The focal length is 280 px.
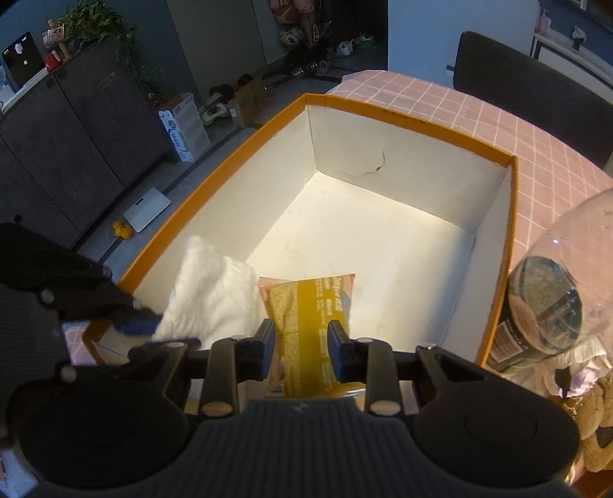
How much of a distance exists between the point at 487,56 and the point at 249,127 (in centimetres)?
165.6

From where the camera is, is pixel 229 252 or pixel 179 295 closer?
pixel 179 295

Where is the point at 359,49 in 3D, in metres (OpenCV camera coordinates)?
(0.644, -2.331, 2.511)

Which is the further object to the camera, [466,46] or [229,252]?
[466,46]

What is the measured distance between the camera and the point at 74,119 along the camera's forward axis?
3.261ft

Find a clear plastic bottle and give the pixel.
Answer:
[555, 302]

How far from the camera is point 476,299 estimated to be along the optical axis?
7.16 inches

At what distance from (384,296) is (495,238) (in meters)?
0.120

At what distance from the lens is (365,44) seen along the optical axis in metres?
2.527

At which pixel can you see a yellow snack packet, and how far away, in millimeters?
(310, 306), 232 millimeters

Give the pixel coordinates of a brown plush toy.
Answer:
(597, 428)

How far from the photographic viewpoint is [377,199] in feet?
1.074

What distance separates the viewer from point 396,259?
28.6 cm

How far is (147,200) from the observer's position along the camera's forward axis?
1.507 metres

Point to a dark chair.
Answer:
(528, 100)

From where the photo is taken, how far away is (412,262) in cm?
28.1

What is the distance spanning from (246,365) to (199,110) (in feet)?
6.967

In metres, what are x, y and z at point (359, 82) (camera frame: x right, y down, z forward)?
(0.119, -0.368, 0.507)

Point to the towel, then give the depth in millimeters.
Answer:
(210, 295), 196 millimeters

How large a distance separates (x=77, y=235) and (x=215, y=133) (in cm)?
115.1

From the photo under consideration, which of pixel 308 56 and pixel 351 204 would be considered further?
pixel 308 56

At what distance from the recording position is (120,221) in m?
1.417
